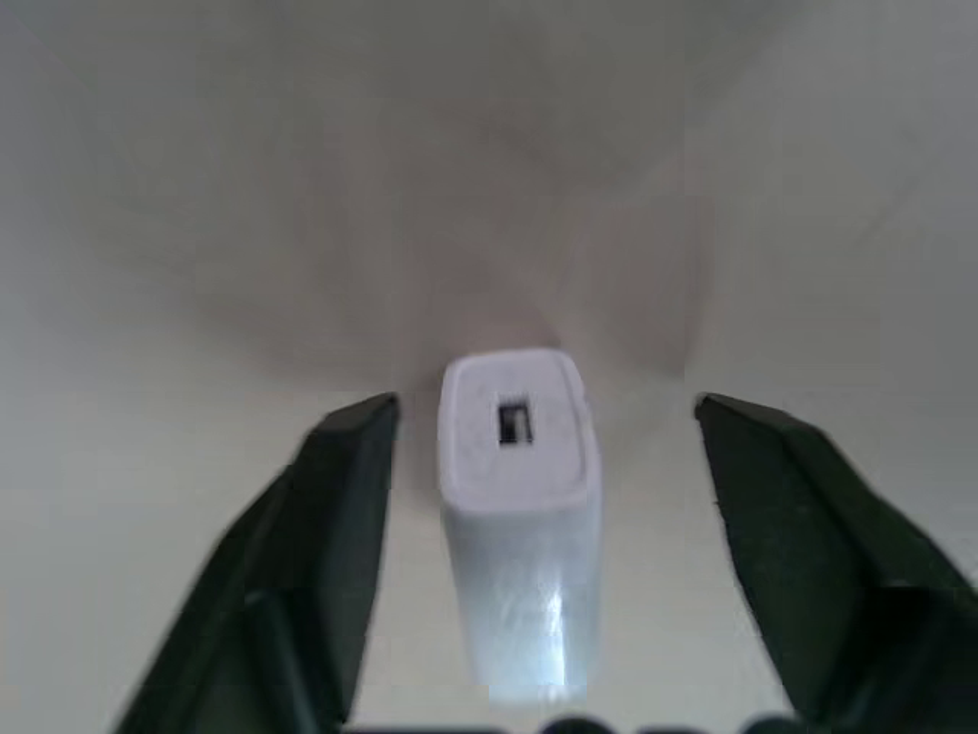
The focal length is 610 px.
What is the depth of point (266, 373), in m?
0.109
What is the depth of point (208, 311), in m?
0.102
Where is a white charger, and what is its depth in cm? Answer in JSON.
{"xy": [514, 461], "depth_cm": 8.6}
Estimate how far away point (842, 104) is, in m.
0.086
